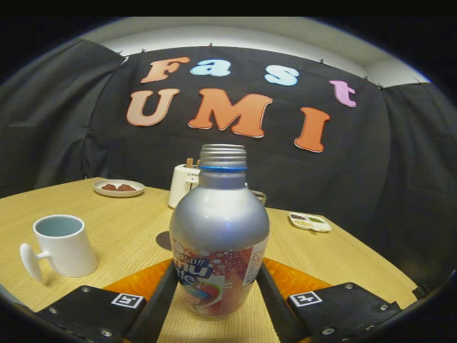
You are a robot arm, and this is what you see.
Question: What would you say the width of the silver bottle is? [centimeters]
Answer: 6.2 centimetres

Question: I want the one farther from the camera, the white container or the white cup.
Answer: The white container

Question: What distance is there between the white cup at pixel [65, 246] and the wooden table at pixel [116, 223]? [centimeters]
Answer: 25.3 centimetres

